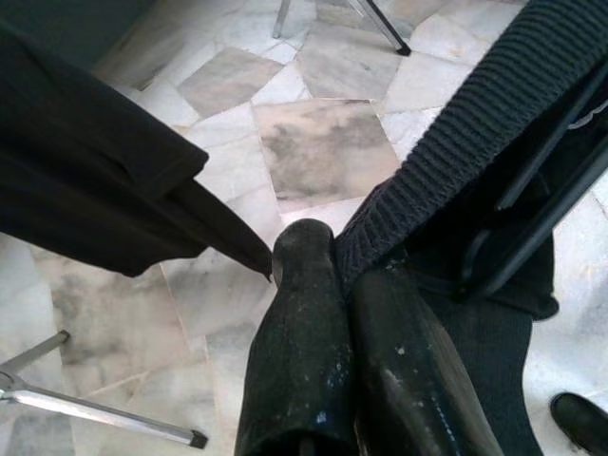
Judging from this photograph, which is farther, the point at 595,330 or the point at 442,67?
the point at 442,67

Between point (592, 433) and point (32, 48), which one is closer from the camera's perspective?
point (32, 48)

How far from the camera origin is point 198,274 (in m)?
0.926

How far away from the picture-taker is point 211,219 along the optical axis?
19.93 inches

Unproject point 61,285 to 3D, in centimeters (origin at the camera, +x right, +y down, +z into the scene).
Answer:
(-64.9, 15.2, 100.7)

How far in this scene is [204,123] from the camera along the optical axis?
1134 millimetres

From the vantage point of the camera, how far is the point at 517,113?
6.5 centimetres

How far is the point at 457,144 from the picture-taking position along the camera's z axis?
0.067 m

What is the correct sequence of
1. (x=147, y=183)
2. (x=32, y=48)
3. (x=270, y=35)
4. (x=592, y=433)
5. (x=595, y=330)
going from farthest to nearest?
1. (x=270, y=35)
2. (x=595, y=330)
3. (x=592, y=433)
4. (x=147, y=183)
5. (x=32, y=48)

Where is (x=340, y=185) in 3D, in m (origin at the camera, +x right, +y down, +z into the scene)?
(0.081, -0.102, 0.937)

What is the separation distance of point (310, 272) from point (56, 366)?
1085 mm

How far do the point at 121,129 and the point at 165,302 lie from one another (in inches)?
25.21

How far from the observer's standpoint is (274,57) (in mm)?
1183

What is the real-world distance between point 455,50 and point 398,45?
0.498ft

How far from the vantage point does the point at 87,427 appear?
837mm

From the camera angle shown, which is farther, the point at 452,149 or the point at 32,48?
the point at 32,48

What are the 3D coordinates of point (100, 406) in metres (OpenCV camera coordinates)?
(-0.364, 0.314, 0.672)

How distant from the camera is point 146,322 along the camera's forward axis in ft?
2.972

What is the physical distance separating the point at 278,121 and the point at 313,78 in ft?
0.556

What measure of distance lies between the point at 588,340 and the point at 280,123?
84.6 cm

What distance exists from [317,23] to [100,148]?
1.035m

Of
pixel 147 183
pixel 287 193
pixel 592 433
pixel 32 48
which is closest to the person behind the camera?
pixel 32 48

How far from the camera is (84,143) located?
36.4 cm
